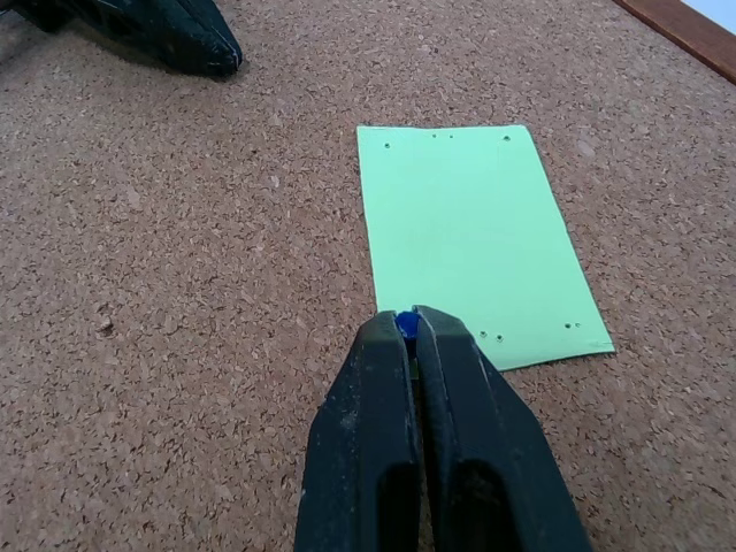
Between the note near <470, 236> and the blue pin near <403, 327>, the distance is 4 centimetres.
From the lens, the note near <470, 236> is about 12 centimetres away.
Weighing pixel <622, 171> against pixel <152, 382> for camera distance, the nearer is pixel <152, 382>.
